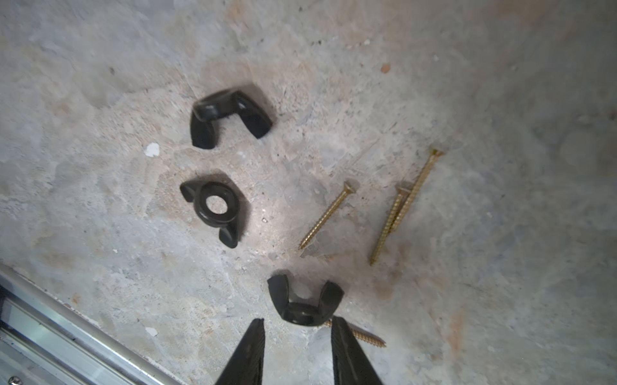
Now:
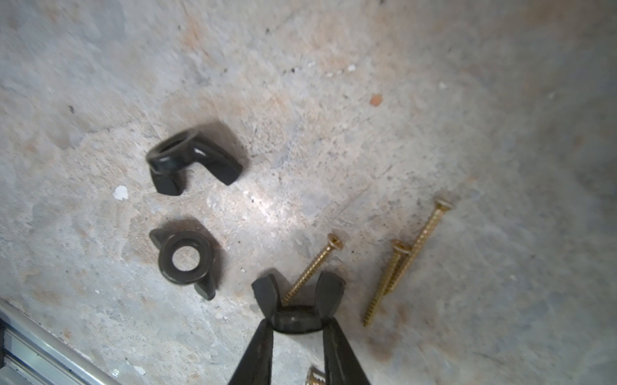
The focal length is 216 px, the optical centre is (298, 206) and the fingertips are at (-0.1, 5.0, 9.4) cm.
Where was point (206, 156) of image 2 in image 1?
[245, 108]
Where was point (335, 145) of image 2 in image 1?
[351, 105]
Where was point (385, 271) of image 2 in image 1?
[389, 213]
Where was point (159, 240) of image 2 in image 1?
[192, 187]
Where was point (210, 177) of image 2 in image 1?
[241, 134]
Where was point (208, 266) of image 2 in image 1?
[236, 213]
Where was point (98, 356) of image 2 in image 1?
[107, 320]
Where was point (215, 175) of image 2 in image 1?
[248, 128]
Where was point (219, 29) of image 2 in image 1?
[259, 6]
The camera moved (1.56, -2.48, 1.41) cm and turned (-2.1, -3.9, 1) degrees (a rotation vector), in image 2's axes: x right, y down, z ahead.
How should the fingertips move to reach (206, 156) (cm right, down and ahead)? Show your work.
In image 1: (245, 108)
Lens distortion: small
Corrected for the turn = (245, 108) rotated by (2.1, 3.9, -1) degrees = (258, 101)
Shift in y = 101 - 156 = -55 px
Pixels from centre = 101 - 206 = -105 px
Depth = (focal length * move down - pixels from centre * move ahead) / shift = (216 * (-2.48) - (-105) * 1.41) / (-55) = (-535.68 - (-148.05)) / (-55) = -387.63 / (-55) = 7.0 cm
Right of the camera = (x - centre x) * depth / focal length = (206 - 298) * 7.0 / 216 = -3.0 cm
Down from the camera = (y - centre y) * depth / focal length = (156 - 206) * 7.0 / 216 = -1.6 cm
Offset = (right, down, depth) - fingertips = (-3.0, -1.6, 7.0) - (-0.1, 5.0, 9.4) = (-2.9, -6.6, -2.4) cm
Is that point where the fingertips would close? no
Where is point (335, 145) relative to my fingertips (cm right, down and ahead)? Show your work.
In image 1: (351, 105)
Lens distortion: small
Corrected for the turn = (351, 105) rotated by (2.1, 3.9, -1) degrees = (366, 92)
Shift in y = 92 - 145 = -53 px
Pixels from centre = 92 - 206 = -114 px
Depth = (focal length * move down - pixels from centre * move ahead) / shift = (216 * (-2.48) - (-114) * 1.41) / (-53) = (-535.68 - (-160.74)) / (-53) = -374.94 / (-53) = 7.1 cm
Right of the camera = (x - centre x) * depth / focal length = (335 - 298) * 7.1 / 216 = 1.2 cm
Down from the camera = (y - centre y) * depth / focal length = (145 - 206) * 7.1 / 216 = -2.0 cm
Offset = (right, down, depth) - fingertips = (1.2, -2.0, 7.1) - (-0.1, 5.0, 9.4) = (1.3, -7.0, -2.3) cm
Is that point where the fingertips would close? no
